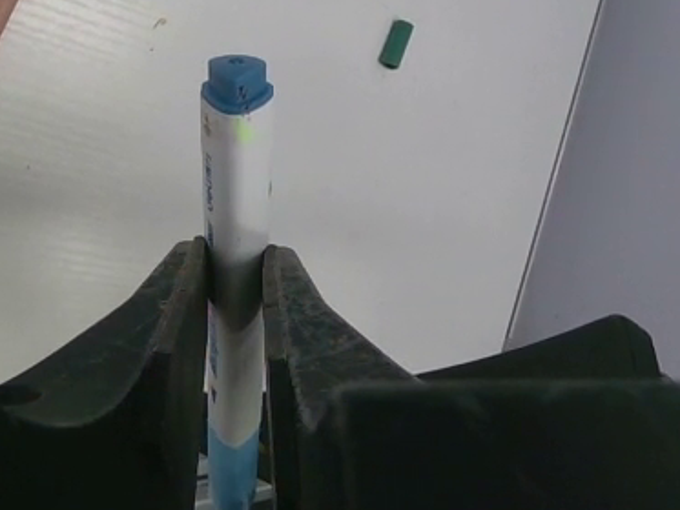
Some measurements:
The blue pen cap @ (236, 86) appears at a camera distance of 12 cm.
